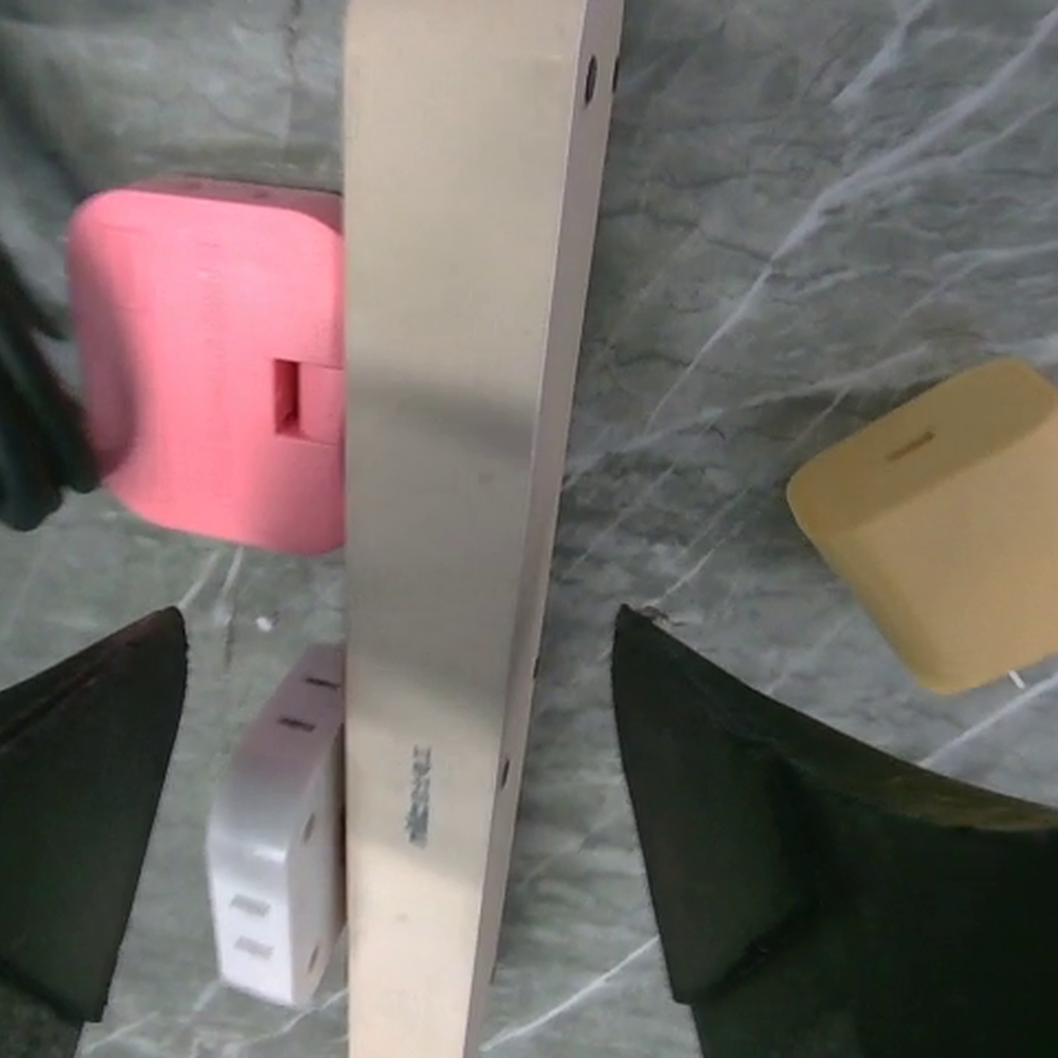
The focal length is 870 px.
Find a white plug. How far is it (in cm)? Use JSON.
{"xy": [278, 810], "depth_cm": 15.0}
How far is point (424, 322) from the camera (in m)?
0.115
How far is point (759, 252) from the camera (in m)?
0.147
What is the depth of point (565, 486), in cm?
17.5
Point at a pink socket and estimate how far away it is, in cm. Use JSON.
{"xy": [210, 285], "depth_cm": 14.3}
